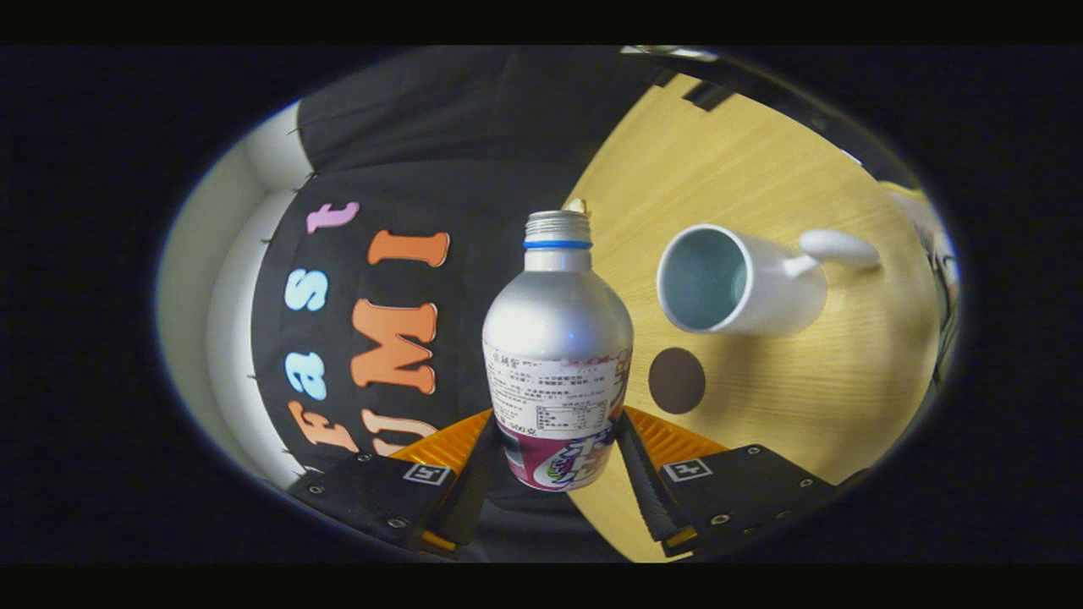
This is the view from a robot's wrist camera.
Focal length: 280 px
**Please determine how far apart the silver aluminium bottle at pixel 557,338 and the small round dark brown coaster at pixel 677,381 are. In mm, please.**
174 mm

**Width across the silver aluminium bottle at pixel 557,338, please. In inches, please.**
2.3 in

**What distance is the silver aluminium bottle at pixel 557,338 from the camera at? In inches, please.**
3.6 in

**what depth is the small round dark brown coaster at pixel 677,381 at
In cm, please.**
21.5 cm

